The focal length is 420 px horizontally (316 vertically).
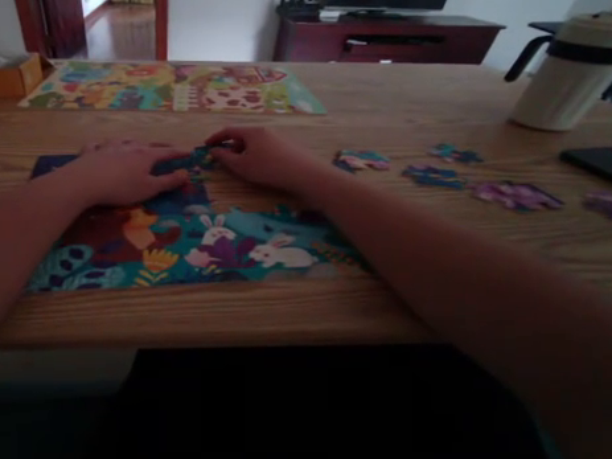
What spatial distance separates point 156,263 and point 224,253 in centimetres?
5.6

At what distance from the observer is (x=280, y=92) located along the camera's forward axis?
2.244ft

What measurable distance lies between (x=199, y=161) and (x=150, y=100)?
0.241 metres

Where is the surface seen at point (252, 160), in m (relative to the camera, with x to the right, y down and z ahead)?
(-0.048, -0.085, 0.402)

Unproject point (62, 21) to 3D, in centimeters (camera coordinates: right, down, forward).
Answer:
(-168.8, -196.2, 239.0)

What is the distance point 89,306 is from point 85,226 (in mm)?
102

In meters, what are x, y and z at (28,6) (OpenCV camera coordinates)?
(-1.581, -1.724, 1.880)

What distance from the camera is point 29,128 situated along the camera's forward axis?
446 millimetres

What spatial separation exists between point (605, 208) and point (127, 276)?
1.559 feet

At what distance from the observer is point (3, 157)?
1.274 ft

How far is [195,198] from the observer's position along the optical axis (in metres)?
0.401

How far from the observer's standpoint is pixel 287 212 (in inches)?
16.00

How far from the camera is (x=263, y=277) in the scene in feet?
1.098

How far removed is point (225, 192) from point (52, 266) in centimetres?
18.7

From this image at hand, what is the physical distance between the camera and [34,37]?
207.2 centimetres

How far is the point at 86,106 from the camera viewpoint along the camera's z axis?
527 mm

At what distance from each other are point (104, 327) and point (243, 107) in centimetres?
47.4

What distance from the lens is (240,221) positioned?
14.98 inches
